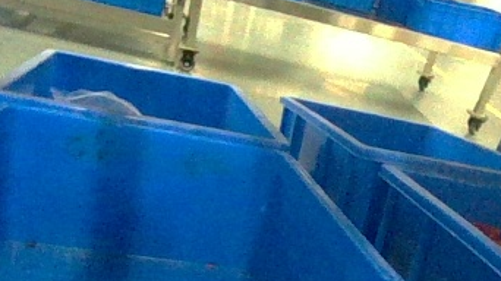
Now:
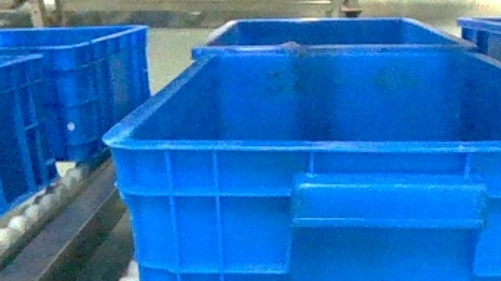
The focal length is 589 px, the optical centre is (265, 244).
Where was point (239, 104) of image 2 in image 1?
[32, 161]
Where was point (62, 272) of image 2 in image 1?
out of view
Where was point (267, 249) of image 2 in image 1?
out of view
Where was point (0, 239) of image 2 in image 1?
out of view
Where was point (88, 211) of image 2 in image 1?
out of view
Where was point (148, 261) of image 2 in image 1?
out of view
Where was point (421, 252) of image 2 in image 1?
out of view
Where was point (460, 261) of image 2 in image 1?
out of view
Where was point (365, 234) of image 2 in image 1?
out of view
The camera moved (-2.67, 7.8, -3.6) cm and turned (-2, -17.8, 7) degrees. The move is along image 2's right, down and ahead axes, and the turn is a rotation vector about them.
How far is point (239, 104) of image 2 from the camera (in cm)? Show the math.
In image 1: (32, 161)
Lens distortion: small
With the camera's turn undone = (32, 161) rotated by (2, 17.8, -7) degrees = (216, 163)
Shift in y = 163 - 104 = 59 px
Pixels from centre = 163 - 244 = -81 px
Depth = (focal length × move down - pixels from centre × move ahead) / shift = (589 × 7.8 - (-81) × (-3.6)) / 59 = (4594.2 - 291.6) / 59 = 4302.6 / 59 = 72.9 cm
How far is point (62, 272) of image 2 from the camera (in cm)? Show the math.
In image 1: out of view, so can't triangulate
Estimated depth ≈ 55.3 cm
